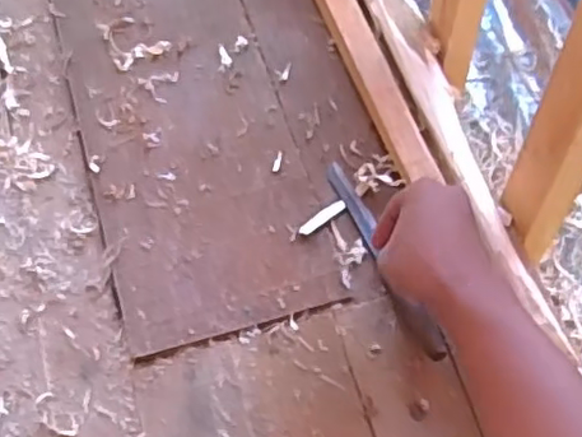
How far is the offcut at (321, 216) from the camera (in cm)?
68.9
